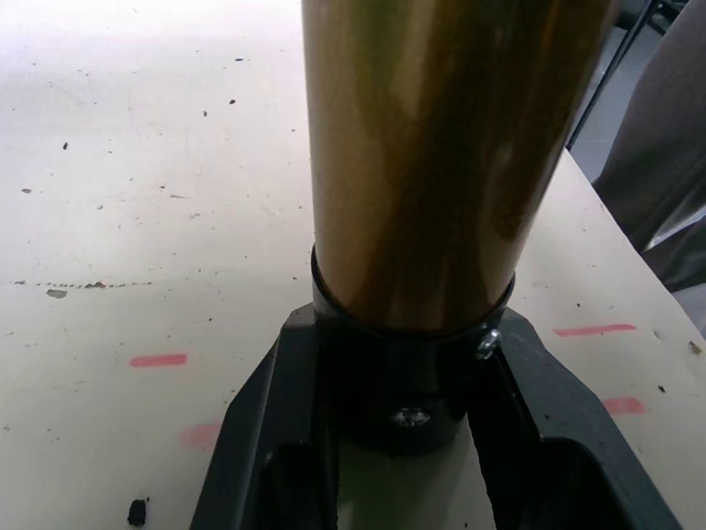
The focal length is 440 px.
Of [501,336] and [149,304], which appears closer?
[501,336]

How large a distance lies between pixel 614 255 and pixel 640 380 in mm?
43

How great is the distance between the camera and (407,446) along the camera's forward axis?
0.263 feet

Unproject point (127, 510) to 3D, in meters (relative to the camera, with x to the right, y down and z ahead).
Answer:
(-0.040, 0.044, 0.076)

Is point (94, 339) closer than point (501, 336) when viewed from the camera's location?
No

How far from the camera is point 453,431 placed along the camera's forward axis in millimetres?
83

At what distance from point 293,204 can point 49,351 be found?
7.3 centimetres

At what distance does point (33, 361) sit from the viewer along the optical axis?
0.309 feet

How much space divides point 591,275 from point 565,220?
0.077 ft

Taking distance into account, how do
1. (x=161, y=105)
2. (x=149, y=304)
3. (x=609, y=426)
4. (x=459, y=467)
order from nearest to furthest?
(x=609, y=426), (x=459, y=467), (x=149, y=304), (x=161, y=105)

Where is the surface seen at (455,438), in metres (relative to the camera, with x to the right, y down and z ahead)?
(0.020, 0.035, 0.085)

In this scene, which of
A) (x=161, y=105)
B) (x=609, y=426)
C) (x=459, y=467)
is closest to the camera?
(x=609, y=426)

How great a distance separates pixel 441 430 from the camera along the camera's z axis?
3.09 inches

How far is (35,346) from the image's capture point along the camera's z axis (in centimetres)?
9.7

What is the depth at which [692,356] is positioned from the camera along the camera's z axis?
0.347ft

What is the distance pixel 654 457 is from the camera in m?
0.09

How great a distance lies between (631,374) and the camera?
0.10 metres

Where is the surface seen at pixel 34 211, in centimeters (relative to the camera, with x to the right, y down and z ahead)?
(-9.1, -1.5, 12.3)

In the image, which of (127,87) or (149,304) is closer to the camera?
(149,304)

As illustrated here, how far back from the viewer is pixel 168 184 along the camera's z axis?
13.5 cm

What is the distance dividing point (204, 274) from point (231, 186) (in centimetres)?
3.6

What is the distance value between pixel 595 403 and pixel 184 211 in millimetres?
113
